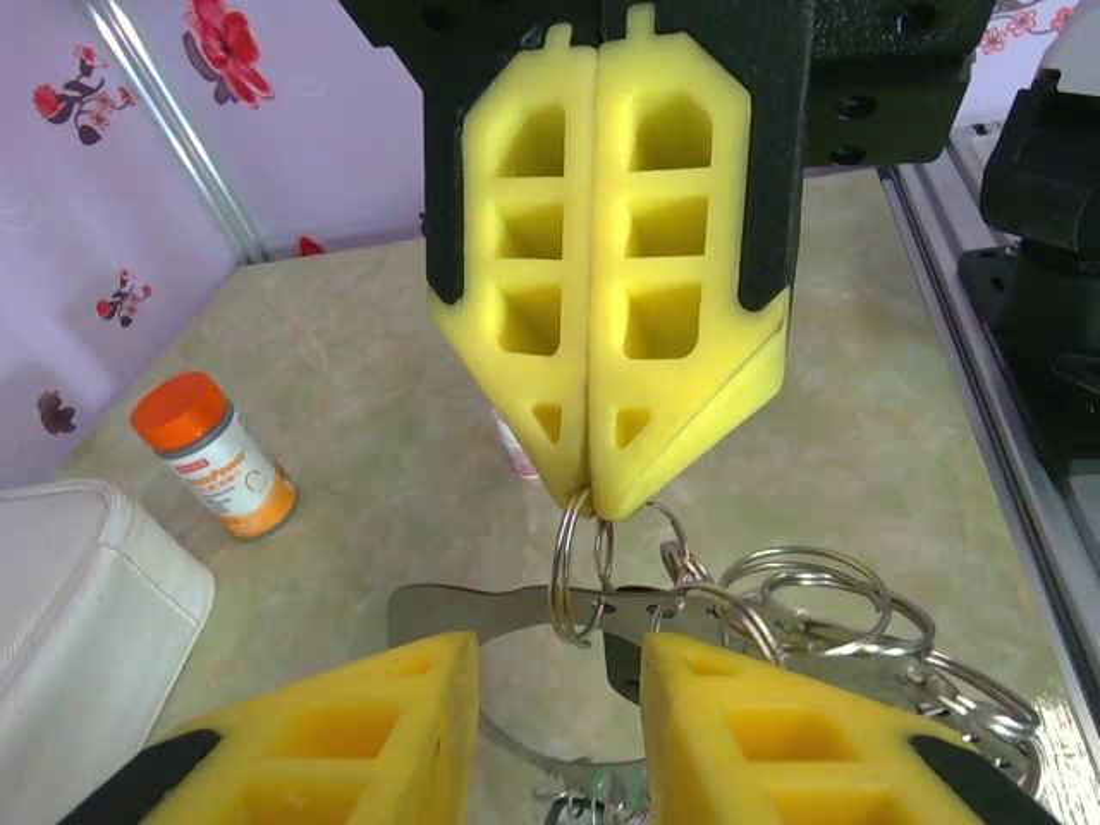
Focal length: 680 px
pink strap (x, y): no pink strap visible
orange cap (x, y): <179, 411>
